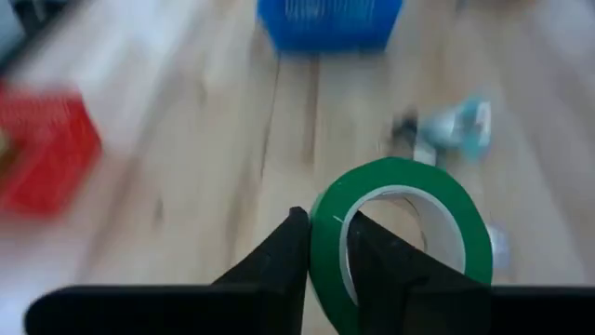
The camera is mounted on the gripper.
**Question:** For the next grasp on the red basket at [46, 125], shift left or shift right?
**Answer:** left

**Question:** in my own camera frame should I move up or down so I'm pointing straight at the green tape roll
**Answer:** up

**Question:** Say whether the arm needs to shift left or right to align with the green tape roll.
**Answer:** right

**Question:** How far forward until the jaws are level with the red basket?
**Answer:** 19 centimeters

**Question:** distance from camera to the green tape roll?
**Answer:** 10 centimeters

